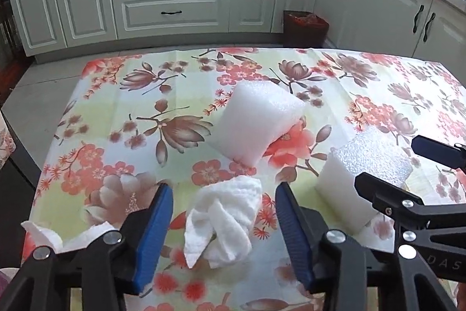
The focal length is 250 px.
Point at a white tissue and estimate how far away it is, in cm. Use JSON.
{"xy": [224, 209], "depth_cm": 15.1}
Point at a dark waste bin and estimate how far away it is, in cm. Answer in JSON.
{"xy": [303, 28], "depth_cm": 135.9}
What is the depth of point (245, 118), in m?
0.217
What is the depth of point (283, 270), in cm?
16.4
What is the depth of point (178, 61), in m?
0.352
